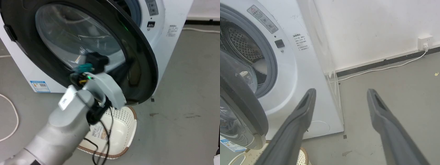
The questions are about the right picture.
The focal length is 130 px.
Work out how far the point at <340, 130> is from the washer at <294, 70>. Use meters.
They're about 0.350 m apart.

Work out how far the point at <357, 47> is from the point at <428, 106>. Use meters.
They're about 0.581 m apart.

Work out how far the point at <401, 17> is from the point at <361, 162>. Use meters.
They're about 0.896 m apart.

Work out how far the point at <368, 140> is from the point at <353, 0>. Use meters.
They're about 0.797 m apart.

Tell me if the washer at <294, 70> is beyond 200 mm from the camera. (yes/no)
Yes.

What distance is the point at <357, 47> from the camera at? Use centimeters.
About 93.6 cm from the camera.

